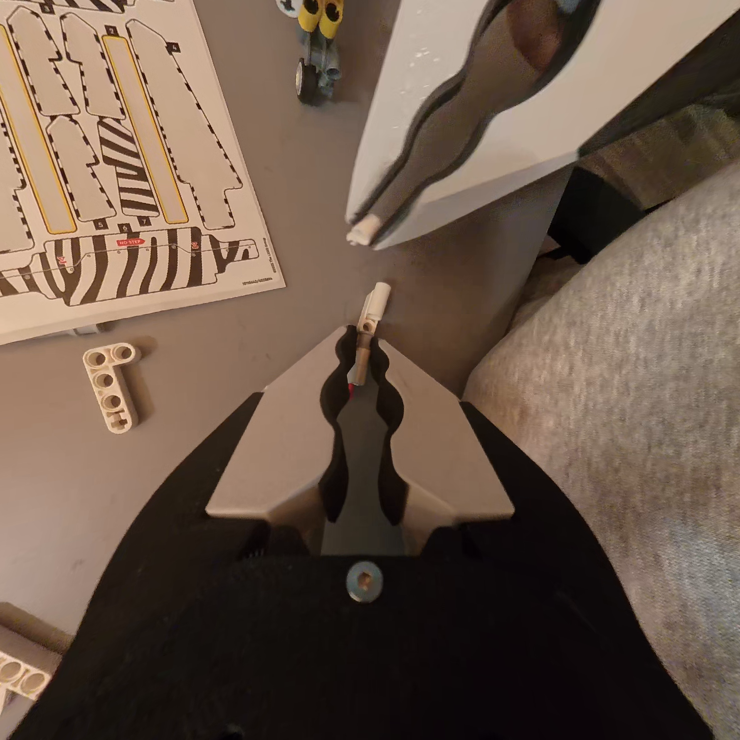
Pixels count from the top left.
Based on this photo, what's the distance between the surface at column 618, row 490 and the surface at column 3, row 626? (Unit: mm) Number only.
209
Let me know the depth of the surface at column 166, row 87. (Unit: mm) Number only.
127
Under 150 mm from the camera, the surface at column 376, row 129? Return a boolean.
True
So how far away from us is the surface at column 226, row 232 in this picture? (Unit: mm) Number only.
133
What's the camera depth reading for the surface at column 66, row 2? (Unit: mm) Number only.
116
